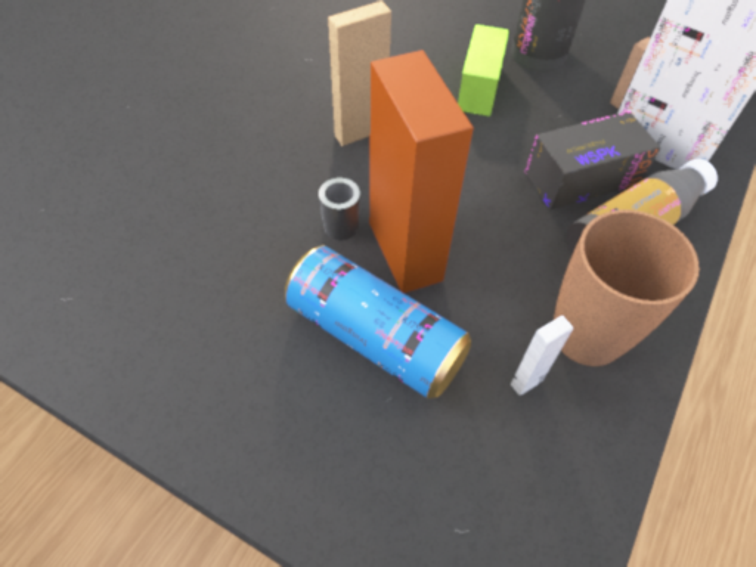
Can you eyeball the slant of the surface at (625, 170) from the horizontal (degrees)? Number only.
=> 90
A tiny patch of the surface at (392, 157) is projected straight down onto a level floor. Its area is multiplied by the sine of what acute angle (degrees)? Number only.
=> 0
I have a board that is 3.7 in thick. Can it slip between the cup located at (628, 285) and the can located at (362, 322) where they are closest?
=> No.
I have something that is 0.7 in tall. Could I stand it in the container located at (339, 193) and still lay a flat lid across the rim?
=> Yes.
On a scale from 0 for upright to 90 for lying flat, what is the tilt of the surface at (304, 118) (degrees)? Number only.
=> 90
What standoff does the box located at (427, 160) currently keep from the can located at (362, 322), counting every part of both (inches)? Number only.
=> 0.7
